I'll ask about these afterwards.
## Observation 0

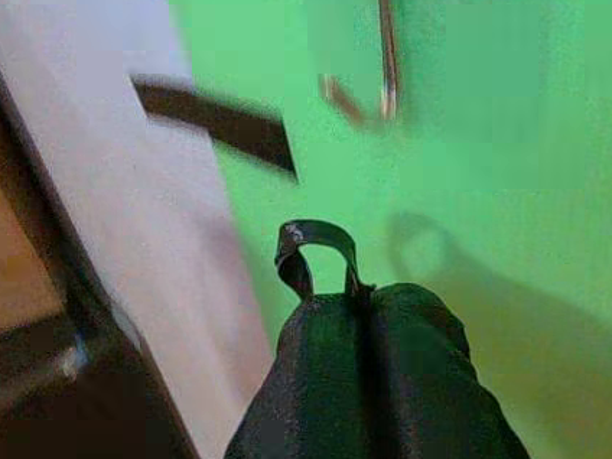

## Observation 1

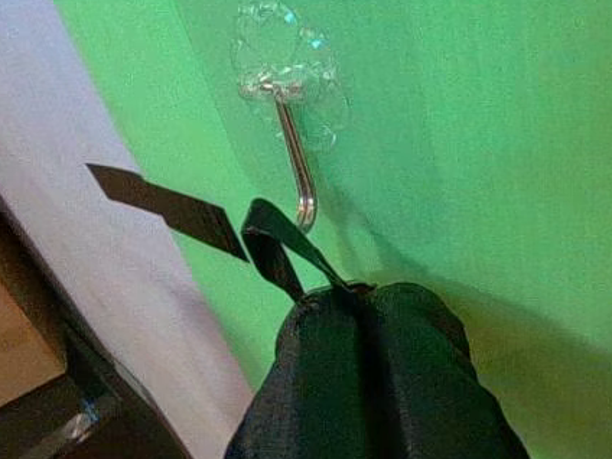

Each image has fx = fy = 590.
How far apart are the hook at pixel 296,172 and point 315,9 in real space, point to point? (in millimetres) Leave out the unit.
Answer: 30
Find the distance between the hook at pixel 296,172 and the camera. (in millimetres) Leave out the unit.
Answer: 107
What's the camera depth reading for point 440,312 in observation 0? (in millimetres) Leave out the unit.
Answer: 94
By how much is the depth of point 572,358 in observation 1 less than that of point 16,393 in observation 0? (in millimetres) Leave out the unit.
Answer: 439
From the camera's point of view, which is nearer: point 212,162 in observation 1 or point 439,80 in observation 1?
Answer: point 439,80 in observation 1
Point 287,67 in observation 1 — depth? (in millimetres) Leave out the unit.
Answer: 97
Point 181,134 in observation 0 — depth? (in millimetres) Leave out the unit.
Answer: 223
